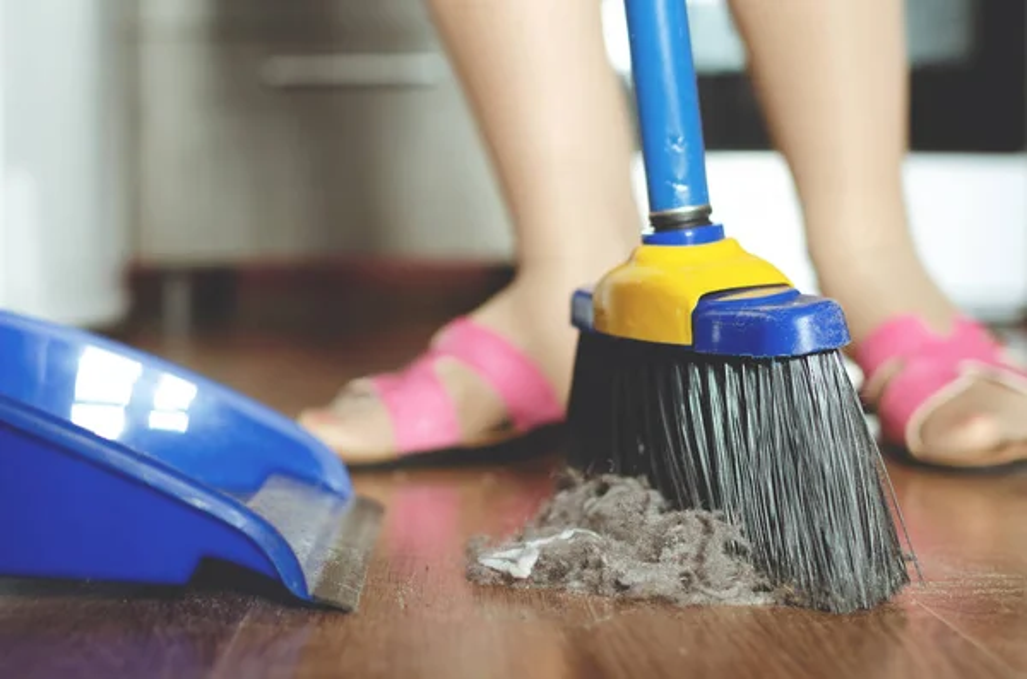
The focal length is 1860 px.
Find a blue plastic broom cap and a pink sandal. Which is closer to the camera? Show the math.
Blue plastic broom cap: at (767, 324), depth ~ 69.5 cm
Pink sandal: at (435, 406), depth ~ 96.9 cm
Comparison: 69.5 < 96.9
Answer: blue plastic broom cap
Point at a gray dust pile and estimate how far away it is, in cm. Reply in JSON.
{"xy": [622, 548], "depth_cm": 72.6}
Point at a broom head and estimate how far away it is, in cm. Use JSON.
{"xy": [736, 414], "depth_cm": 71.8}
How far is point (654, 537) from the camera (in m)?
0.72
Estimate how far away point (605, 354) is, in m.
0.81
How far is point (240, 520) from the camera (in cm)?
66.7
